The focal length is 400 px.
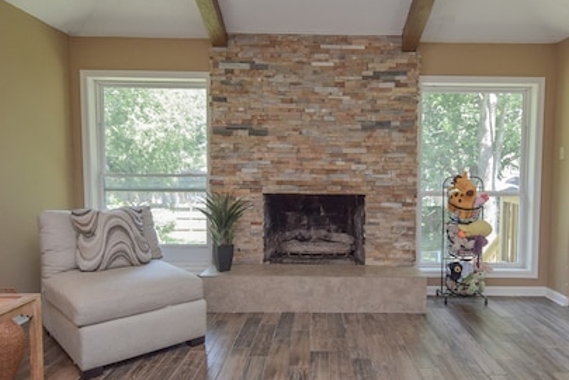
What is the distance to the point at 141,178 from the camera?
4319mm

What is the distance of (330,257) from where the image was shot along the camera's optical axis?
4233 millimetres

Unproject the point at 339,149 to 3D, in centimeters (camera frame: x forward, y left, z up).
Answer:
(395, -57, 41)

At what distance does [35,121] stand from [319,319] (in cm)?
301

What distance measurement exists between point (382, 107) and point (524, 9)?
4.98 feet

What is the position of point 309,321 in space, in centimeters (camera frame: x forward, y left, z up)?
(337, -23, -112)

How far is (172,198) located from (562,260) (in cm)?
400

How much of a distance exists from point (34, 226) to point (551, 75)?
5058 mm

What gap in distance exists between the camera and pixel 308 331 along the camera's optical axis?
3.17 m

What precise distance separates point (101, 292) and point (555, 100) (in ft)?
14.2

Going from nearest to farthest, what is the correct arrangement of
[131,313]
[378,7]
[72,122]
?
1. [131,313]
2. [378,7]
3. [72,122]

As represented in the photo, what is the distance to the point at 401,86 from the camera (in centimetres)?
386

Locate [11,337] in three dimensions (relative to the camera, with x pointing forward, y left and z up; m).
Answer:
(2.46, 1.56, -0.85)

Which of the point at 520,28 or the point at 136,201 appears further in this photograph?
the point at 136,201

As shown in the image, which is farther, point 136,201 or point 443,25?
point 136,201

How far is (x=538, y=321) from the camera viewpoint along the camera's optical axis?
10.6ft

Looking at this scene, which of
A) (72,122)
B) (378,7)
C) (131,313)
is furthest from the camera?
(72,122)

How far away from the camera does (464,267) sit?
149 inches

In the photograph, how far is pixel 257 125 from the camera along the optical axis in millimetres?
3999

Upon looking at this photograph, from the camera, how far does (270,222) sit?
426 centimetres

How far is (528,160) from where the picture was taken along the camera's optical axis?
3.93 meters

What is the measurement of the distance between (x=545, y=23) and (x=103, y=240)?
426 centimetres

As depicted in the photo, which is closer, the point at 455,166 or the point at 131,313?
the point at 131,313
